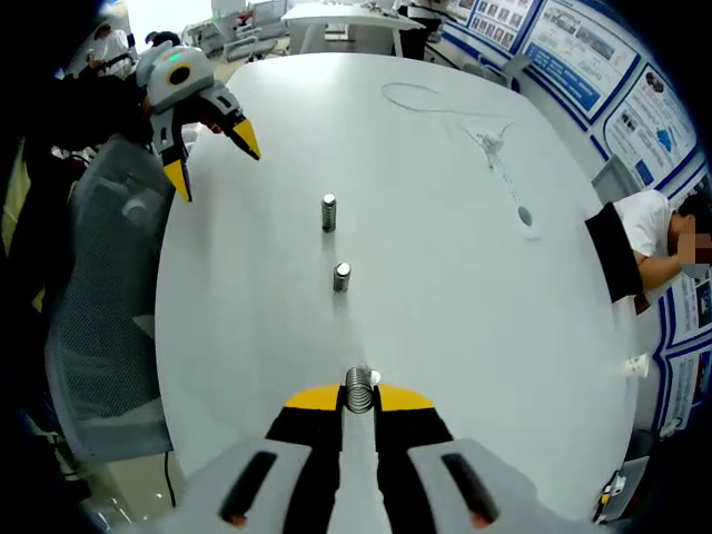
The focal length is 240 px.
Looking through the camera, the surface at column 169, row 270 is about 0.239 metres away.
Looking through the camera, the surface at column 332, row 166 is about 0.316 metres away.
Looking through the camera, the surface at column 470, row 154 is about 0.371 metres away.
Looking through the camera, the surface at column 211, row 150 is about 0.310 metres away.
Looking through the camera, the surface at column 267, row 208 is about 0.282 metres away.
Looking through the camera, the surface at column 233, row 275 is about 0.249 metres away.
